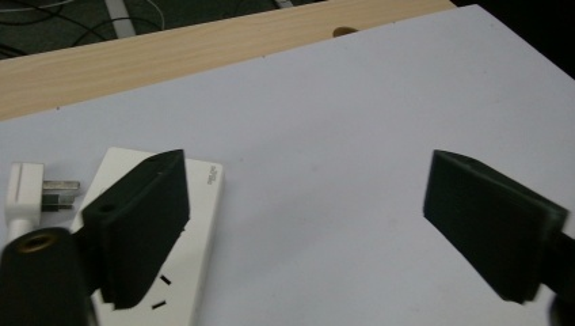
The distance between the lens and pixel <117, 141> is 24.3 cm.
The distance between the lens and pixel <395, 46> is 37.0 cm.
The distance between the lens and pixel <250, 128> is 27.2 cm.
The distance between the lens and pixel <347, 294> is 21.1 cm.
